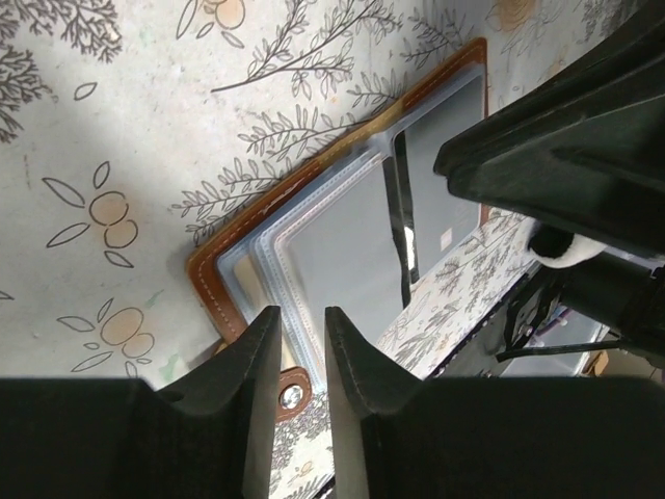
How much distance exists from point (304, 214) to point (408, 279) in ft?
0.312

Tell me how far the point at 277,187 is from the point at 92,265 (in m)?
0.060

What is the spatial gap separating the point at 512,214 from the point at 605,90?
0.175 metres

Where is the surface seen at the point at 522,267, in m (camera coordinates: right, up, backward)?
(0.153, -0.015, -0.367)

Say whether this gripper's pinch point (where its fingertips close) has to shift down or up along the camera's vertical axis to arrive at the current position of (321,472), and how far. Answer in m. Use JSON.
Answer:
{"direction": "down", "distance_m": 0.112}

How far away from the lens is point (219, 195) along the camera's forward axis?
0.132 m

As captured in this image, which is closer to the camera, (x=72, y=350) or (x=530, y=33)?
(x=72, y=350)

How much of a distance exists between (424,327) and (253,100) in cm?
19.6

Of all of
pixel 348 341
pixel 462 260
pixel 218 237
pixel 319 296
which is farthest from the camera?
pixel 462 260

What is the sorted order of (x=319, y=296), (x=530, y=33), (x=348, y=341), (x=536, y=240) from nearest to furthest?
(x=348, y=341) < (x=319, y=296) < (x=530, y=33) < (x=536, y=240)

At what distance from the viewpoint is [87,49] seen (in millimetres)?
92

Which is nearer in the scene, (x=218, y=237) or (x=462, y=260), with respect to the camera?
(x=218, y=237)

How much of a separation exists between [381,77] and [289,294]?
85 mm

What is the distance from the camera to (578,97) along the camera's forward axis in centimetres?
14.3

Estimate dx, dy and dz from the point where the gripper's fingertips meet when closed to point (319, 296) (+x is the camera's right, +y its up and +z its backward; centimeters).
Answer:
(0.4, 0.1, -3.0)

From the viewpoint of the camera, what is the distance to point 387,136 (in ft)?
0.562

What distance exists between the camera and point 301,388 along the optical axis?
20.4 cm

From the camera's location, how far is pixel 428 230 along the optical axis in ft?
0.732

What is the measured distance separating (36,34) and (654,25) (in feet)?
0.577

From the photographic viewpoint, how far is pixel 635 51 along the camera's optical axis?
14.8 centimetres

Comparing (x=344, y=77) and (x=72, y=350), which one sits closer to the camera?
(x=72, y=350)

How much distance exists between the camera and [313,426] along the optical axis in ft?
0.761

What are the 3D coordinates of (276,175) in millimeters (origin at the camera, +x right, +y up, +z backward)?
(-18, 24, -144)

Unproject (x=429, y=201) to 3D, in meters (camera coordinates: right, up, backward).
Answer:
(0.045, 0.023, -0.212)

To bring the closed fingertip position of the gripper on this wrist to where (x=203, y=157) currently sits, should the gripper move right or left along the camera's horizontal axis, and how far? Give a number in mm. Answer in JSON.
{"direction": "left", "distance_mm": 26}

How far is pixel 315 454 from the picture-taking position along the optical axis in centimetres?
24.7

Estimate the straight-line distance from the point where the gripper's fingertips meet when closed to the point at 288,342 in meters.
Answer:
0.039
